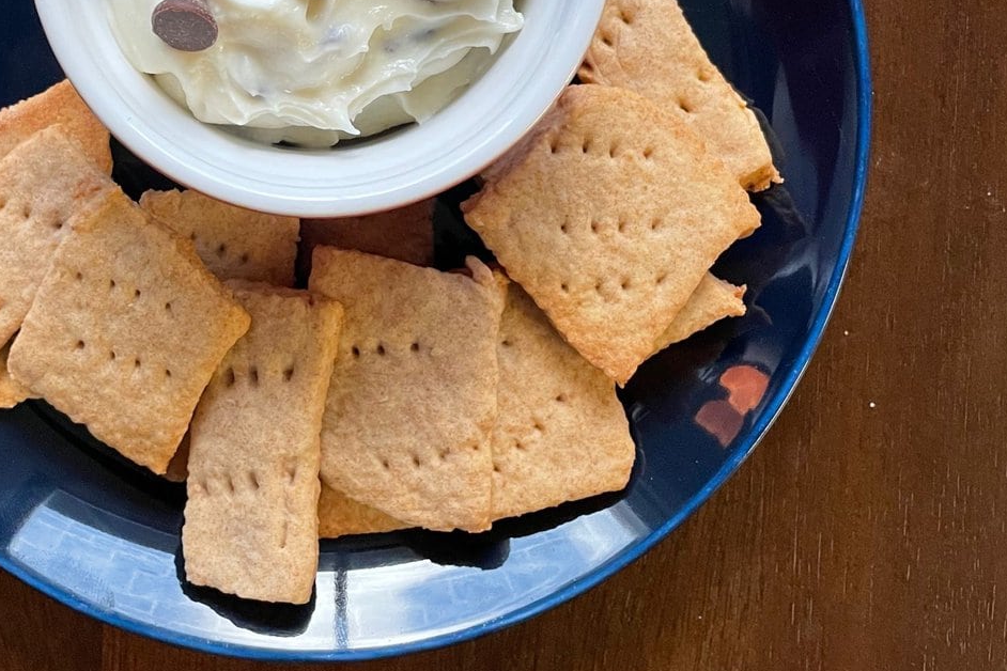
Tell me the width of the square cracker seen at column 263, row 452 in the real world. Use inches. about 0.8 in
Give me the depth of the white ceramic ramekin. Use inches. about 11.5 in
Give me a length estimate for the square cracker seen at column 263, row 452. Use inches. about 2.0 in
